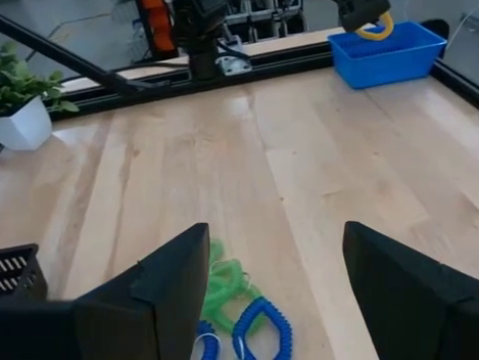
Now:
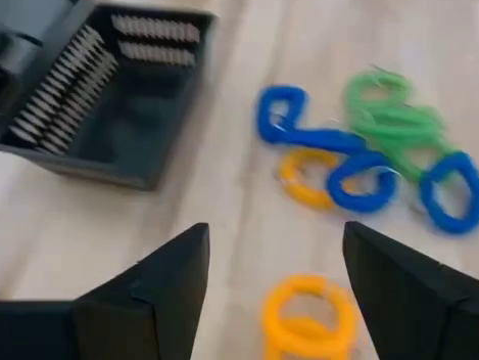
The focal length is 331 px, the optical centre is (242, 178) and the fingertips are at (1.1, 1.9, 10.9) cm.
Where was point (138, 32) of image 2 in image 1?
out of view
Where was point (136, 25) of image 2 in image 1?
out of view
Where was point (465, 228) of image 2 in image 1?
out of view
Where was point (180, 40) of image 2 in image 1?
[16, 267]
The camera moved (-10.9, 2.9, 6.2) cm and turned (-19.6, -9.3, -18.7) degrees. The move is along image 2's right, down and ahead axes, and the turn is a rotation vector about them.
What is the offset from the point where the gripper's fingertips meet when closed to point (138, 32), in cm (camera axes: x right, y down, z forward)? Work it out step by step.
Match in image 1: out of view, so can't triangulate
Estimated depth ~ 28.8 cm
Right of the camera = (x - centre x) * depth / focal length = (138 - 242) * 28.8 / 331 = -9.0 cm
Down from the camera = (y - centre y) * depth / focal length = (32 - 178) * 28.8 / 331 = -12.7 cm
Offset = (right, down, depth) - fingertips = (-9.0, -12.7, 28.8) - (1.1, 1.9, 10.9) = (-10.1, -14.6, 17.9) cm
Between the fingers? no
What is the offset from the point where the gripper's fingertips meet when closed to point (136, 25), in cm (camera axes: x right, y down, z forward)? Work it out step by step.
Match in image 1: out of view, so can't triangulate
Estimated depth ~ 28.3 cm
Right of the camera ~ -9.2 cm
Down from the camera ~ -13.2 cm
Offset = (right, down, depth) - fingertips = (-9.2, -13.2, 28.3) - (1.1, 1.9, 10.9) = (-10.3, -15.1, 17.4) cm
Between the fingers? no
